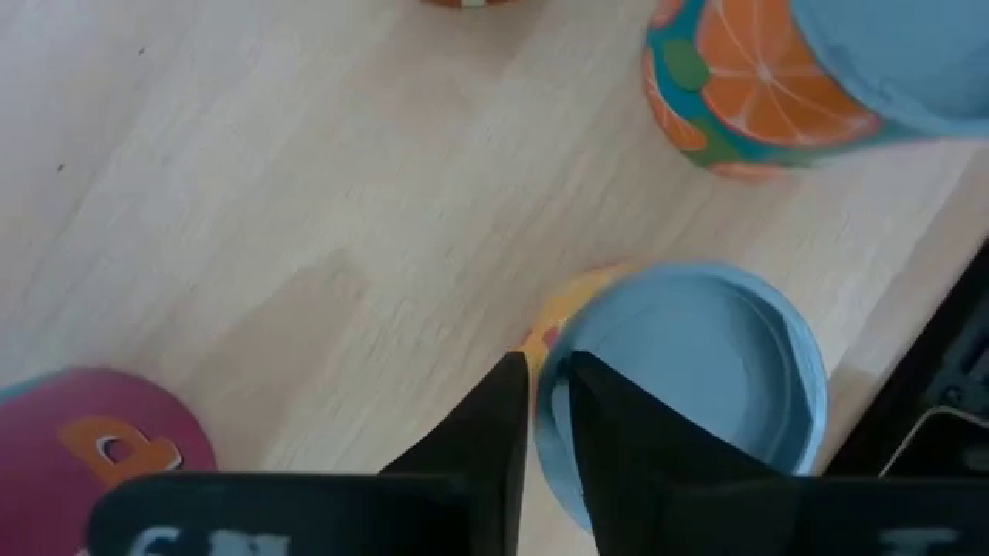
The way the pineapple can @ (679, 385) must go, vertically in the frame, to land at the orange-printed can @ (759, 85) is up.
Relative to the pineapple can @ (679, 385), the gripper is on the left.
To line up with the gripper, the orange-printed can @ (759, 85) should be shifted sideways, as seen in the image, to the left.
